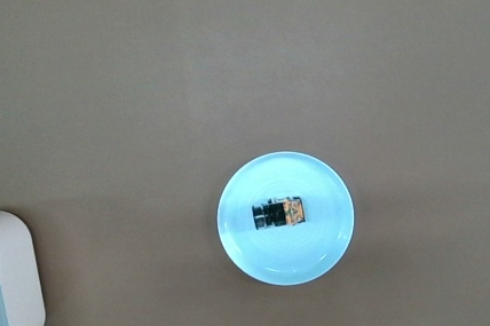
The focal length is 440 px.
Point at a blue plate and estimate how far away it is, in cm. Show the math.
Location: (287, 254)
Endpoints: (218, 219), (353, 219)
Span in the image = 353 - 218 = 135 px
Real span: about 18.4 cm
Depth = focal length * real span / span in the image = 440 * 18.4 / 135 = 60.0 cm
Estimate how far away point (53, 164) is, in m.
0.608
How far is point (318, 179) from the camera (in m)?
0.605
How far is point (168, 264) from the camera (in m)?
0.630
